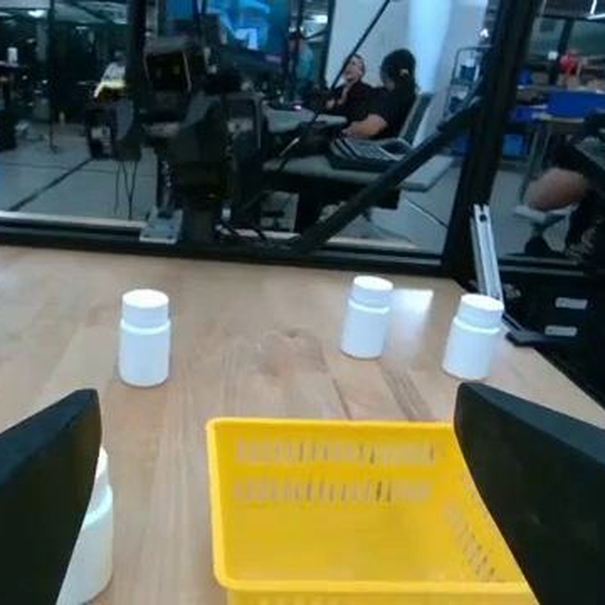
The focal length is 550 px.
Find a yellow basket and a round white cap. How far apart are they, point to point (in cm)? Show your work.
Yellow basket: pixel (352, 521), depth ≈ 31.0 cm
Round white cap: pixel (143, 301), depth ≈ 41.2 cm
Difference in the image plane ≈ 18.5 cm
Depth difference = 41.2 - 31.0 = 10.2 cm
Total distance = √(difference in the image plane² + depth difference²) = √(18.5² + 10.2²) = 21.1 cm
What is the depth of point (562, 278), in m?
0.769
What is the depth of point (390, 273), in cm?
74.6
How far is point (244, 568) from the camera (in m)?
0.275
